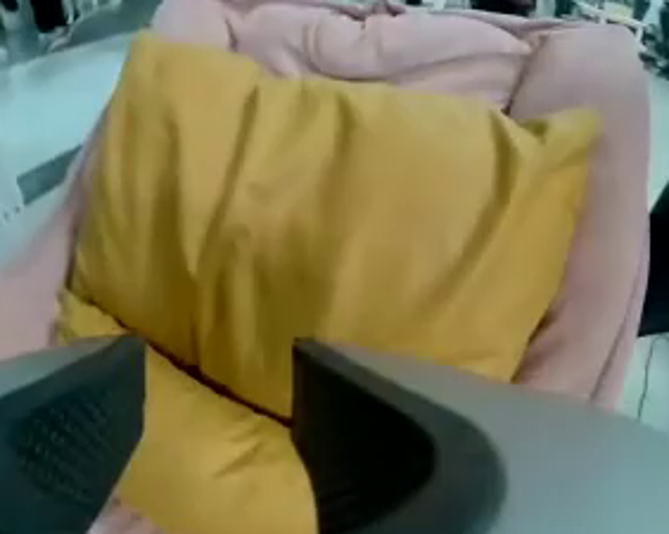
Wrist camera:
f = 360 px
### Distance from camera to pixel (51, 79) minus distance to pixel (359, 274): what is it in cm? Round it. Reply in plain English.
31 cm.

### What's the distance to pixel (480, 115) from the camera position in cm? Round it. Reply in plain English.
About 29 cm from the camera.

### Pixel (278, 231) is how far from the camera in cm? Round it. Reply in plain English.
Depth: 31 cm.

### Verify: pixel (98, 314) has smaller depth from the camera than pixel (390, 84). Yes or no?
Yes.

